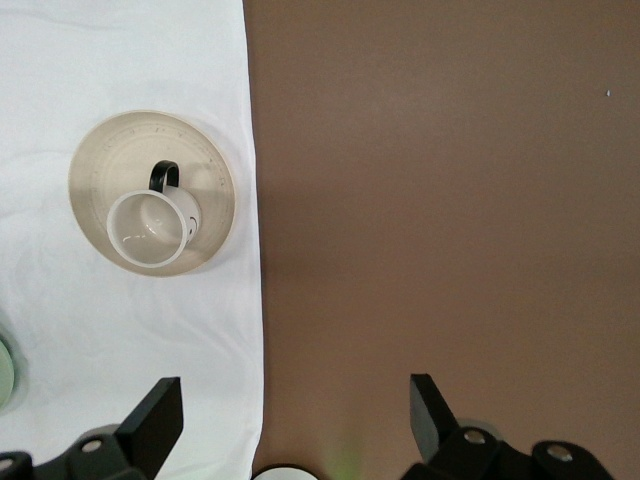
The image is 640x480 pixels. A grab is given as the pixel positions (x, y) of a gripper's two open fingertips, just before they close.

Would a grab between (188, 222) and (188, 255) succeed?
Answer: No

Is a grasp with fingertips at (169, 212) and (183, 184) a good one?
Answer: Yes

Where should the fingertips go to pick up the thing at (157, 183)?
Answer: [[123, 176], [157, 207]]

